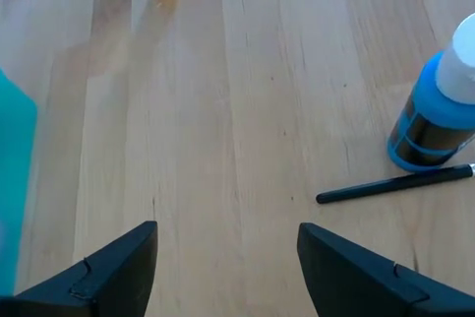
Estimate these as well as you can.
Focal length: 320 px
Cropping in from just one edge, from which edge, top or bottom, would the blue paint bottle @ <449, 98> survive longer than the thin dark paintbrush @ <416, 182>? Bottom
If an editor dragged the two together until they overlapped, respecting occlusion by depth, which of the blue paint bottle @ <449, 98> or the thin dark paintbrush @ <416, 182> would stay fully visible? The blue paint bottle
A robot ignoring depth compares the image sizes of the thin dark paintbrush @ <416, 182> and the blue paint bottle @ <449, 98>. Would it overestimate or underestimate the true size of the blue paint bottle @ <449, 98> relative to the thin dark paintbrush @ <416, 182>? Overestimate
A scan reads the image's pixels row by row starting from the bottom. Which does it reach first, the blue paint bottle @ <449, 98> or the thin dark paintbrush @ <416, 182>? The thin dark paintbrush
